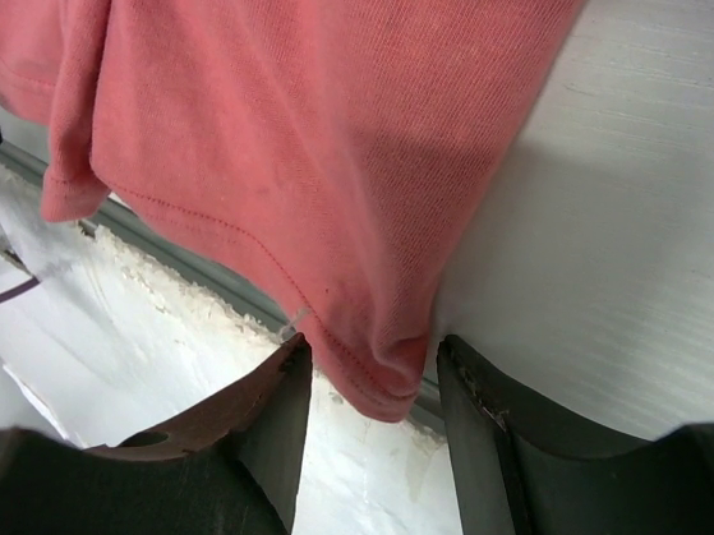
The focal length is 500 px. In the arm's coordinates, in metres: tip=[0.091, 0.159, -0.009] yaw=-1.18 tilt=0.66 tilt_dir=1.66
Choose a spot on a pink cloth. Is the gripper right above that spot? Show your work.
Pink cloth: pixel (308, 119)
Going straight down, the gripper lands at: (377, 349)
Error right in the picture ≈ -0.023 m
Error up in the picture ≈ 0.063 m
Picture right, in the arm's axes = (cos(yaw), sin(yaw)) = (cos(-1.18), sin(-1.18)) = (0.381, -0.925)
Picture up, in the arm's axes = (-sin(yaw), cos(yaw)) = (0.925, 0.381)
Move = error right × picture right + error up × picture up = -0.023 × (0.381, -0.925) + 0.063 × (0.925, 0.381) = (0.050, 0.045) m
Target = tip + move = (0.091, 0.159) + (0.050, 0.045) = (0.141, 0.204) m
Distance to move = √(0.050² + 0.045²) = 0.067 m
Lined up (within 0.02 m)? 0.067 ≥ 0.02, so no
